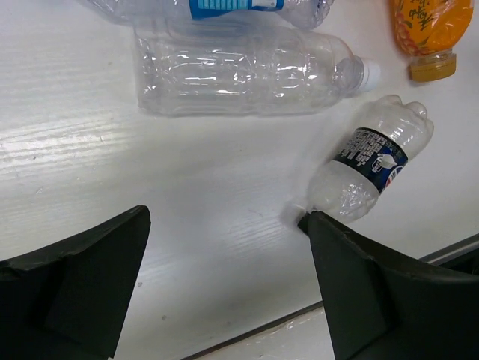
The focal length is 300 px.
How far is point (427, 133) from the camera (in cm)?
26.8
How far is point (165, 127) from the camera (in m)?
0.242
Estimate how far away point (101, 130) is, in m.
0.226
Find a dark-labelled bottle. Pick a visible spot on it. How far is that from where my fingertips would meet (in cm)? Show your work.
Where the fingertips would meet: pixel (227, 215), depth ≈ 14.9 cm
Dark-labelled bottle: pixel (370, 160), depth ≈ 25.8 cm
Ahead = object depth - fingertip depth = 25.8 - 14.9 = 10.9 cm
Right of the fingertips ≈ 12.2 cm
Down from the fingertips ≈ -3.6 cm
Distance = √(ahead² + right² + down²) = √(10.9² + 12.2² + (-3.6)²) = 16.8 cm
